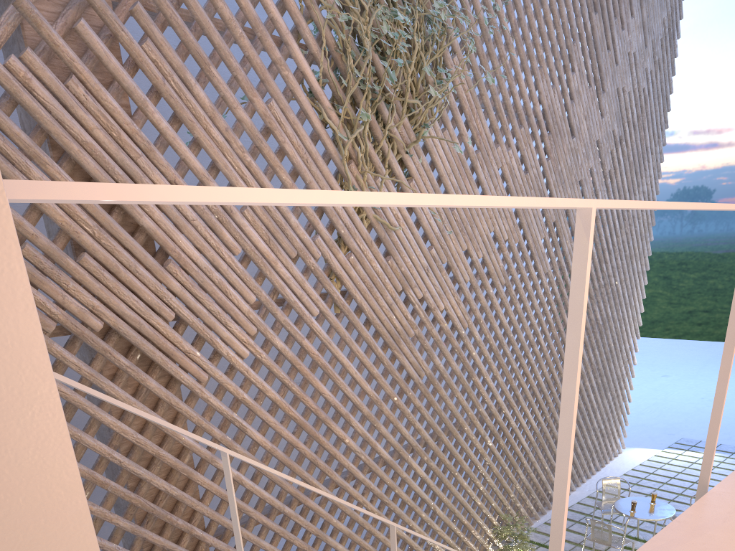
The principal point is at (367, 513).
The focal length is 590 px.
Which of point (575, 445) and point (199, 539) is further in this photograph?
point (575, 445)

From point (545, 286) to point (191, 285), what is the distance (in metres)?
2.51

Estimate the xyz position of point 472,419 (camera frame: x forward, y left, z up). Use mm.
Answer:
(3228, -575, 511)

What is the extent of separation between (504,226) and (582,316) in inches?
108

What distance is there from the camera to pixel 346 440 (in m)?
2.44

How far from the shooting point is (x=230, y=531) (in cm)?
215

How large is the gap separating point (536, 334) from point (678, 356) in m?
7.52

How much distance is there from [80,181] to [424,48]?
1.61m

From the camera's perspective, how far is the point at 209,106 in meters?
1.67

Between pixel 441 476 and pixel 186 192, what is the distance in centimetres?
283

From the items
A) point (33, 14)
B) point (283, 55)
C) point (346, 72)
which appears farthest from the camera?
point (346, 72)

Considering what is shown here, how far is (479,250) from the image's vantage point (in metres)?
2.89

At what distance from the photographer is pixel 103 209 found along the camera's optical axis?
4.96 feet

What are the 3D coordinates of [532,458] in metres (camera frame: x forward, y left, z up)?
(3.96, -1.11, 0.37)

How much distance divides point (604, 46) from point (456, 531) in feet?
9.70

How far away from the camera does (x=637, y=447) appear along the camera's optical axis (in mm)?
5673

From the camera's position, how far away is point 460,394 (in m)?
3.06

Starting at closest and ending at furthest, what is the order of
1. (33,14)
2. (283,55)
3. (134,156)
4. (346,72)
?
(33,14), (134,156), (283,55), (346,72)

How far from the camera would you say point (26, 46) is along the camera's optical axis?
1.38 metres

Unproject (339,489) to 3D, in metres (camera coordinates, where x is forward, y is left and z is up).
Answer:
(2.60, 0.12, 0.10)

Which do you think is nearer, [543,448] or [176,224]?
[176,224]

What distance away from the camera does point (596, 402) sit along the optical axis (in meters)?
4.91

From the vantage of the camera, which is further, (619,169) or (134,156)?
(619,169)
